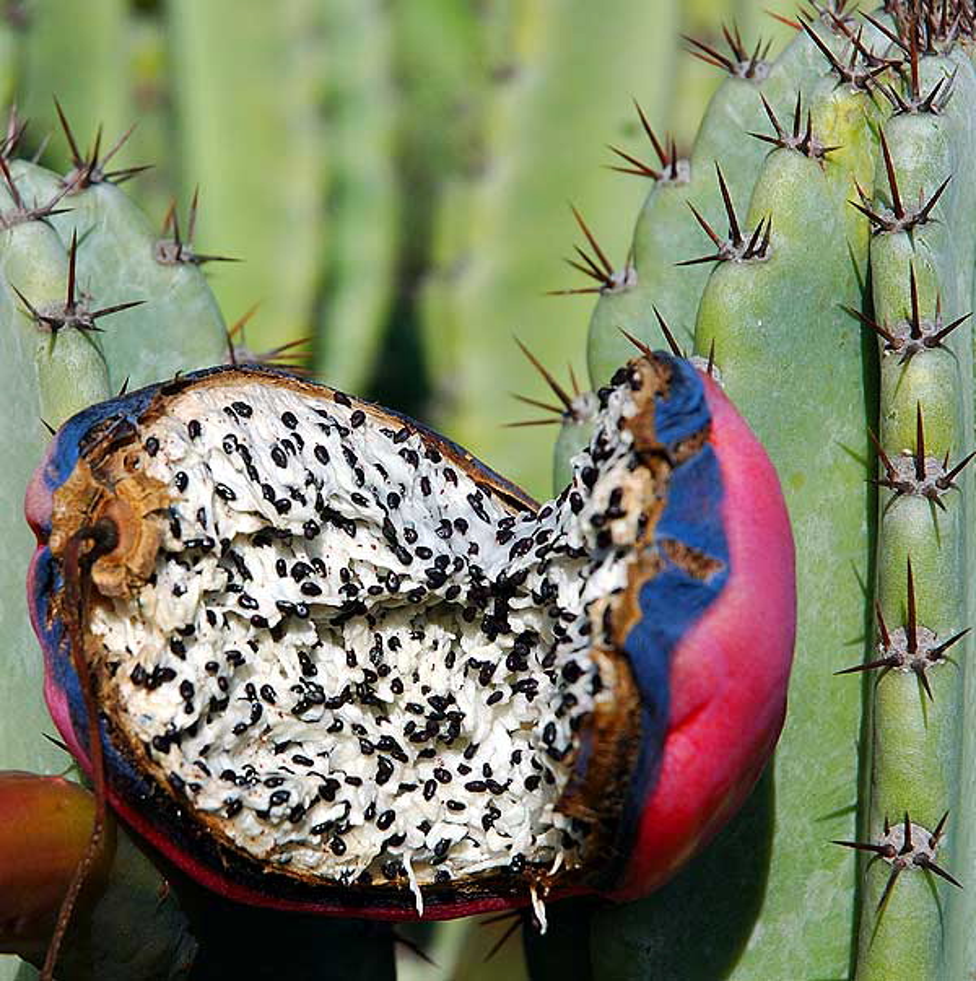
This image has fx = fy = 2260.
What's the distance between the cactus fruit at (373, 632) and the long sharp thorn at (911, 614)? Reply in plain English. Estimated: 4.4 centimeters.
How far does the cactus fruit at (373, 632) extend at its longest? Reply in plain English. Maybe 5.9 centimeters.
